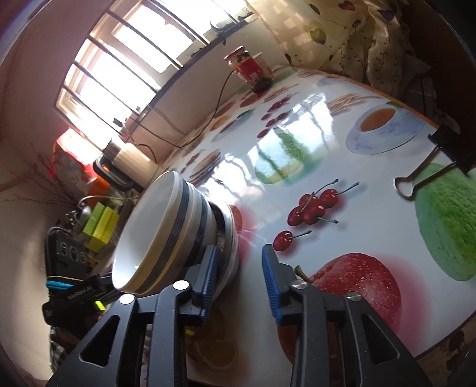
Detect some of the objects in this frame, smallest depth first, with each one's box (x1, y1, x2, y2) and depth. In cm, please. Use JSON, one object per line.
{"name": "striped ceramic bowl", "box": [112, 171, 217, 297], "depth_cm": 10.2}
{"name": "metal plate", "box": [207, 198, 239, 300], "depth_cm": 13.7}
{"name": "red glass jar", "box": [224, 46, 273, 92], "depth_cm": 36.2}
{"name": "white electric kettle", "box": [94, 140, 160, 192], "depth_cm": 53.8}
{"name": "green sponge", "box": [82, 202, 106, 237], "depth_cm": 55.3}
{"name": "green sponge", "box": [87, 207, 115, 252], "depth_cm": 60.1}

